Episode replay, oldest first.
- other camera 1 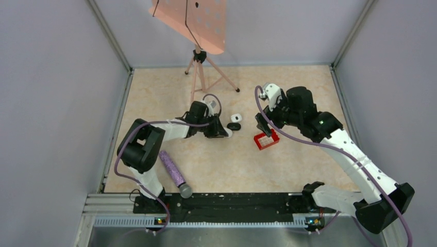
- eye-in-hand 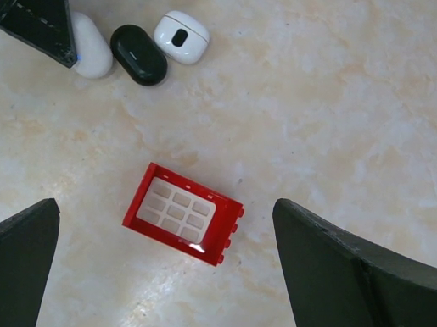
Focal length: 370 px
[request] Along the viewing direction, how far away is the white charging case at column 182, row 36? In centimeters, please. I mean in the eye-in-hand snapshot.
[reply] Roughly 35.8 centimeters from the viewpoint.
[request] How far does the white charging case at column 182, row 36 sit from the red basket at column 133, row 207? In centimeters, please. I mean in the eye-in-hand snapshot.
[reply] Just about 17.3 centimeters.
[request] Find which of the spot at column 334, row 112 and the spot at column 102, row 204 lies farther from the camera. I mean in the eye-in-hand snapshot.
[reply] That's the spot at column 334, row 112.
